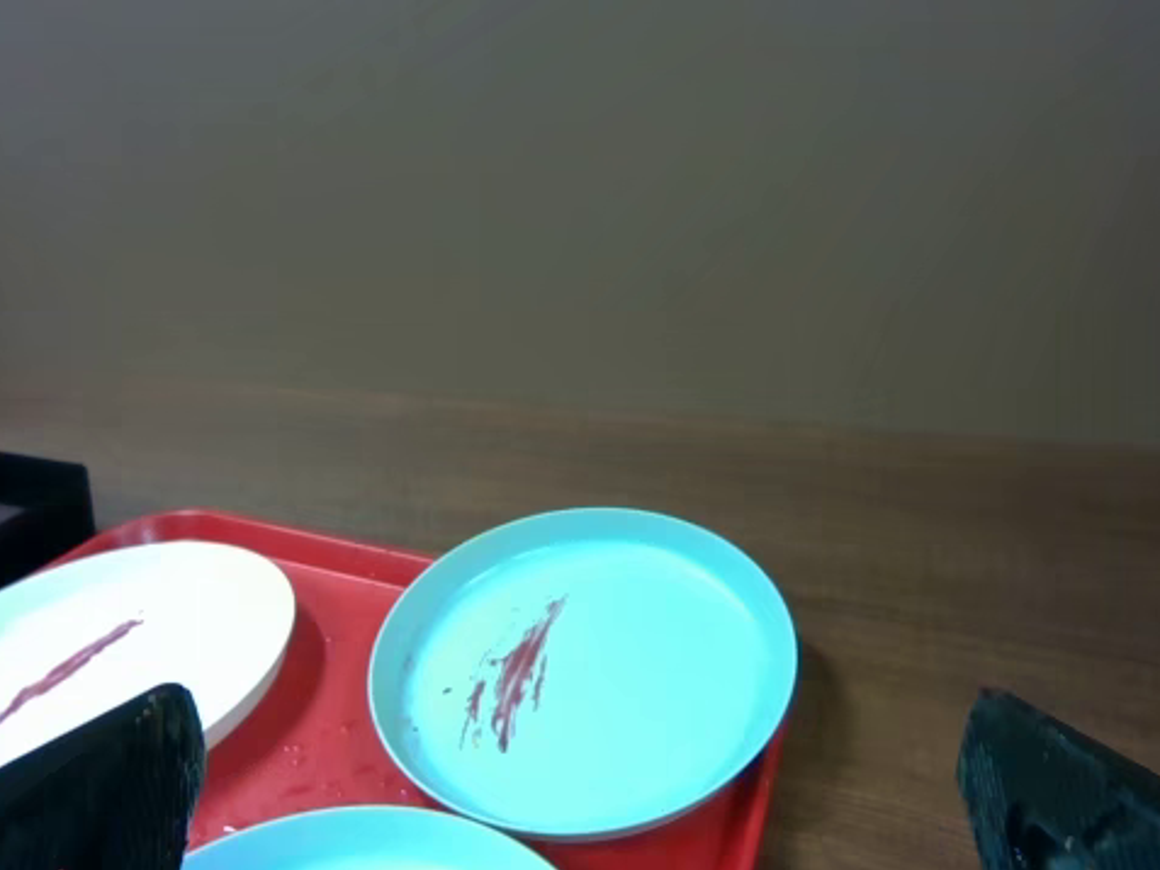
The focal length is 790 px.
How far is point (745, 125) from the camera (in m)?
0.54
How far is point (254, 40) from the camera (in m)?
0.61
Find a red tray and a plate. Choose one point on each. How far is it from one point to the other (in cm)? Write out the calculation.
Red tray: pixel (300, 761), depth ≈ 32.6 cm
Plate: pixel (584, 652), depth ≈ 36.2 cm
Gap in the image plane ≈ 12.4 cm
Depth gap = 36.2 − 32.6 = 3.6 cm
Distance = √(gap in the image plane² + depth gap²) = √(12.4² + 3.6²) = 12.9 cm
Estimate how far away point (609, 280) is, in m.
0.61
